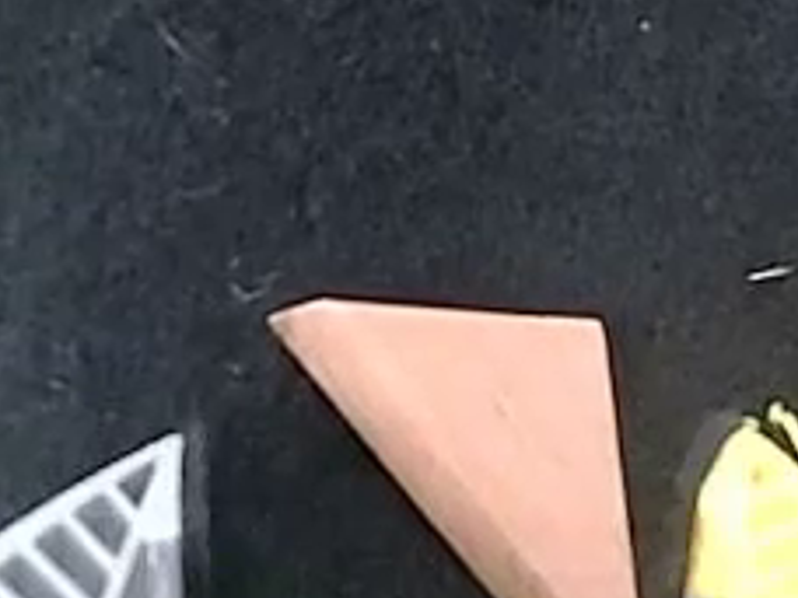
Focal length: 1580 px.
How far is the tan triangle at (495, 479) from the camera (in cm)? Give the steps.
Actual size ≈ 2.3 cm
Opposite edges: (434, 530), (609, 386)
Size in pixels = √((609 − 434)² + (530 − 386)²) = 227 px
Distance from the camera = focal length × actual size ÷ size in pixels = 1580 × 2.3 ÷ 227 = 16.0 cm
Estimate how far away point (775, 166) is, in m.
0.165
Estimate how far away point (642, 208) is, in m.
0.164
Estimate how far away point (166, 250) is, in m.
0.163
